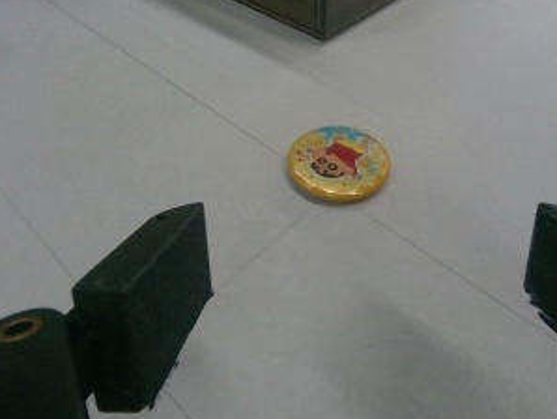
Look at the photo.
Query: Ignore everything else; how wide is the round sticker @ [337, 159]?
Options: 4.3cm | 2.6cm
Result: 4.3cm
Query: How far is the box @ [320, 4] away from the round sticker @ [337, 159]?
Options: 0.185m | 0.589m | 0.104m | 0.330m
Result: 0.104m
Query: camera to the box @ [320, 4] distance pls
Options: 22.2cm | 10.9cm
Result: 22.2cm
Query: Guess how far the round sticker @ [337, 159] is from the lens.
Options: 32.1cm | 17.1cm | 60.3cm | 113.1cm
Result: 17.1cm
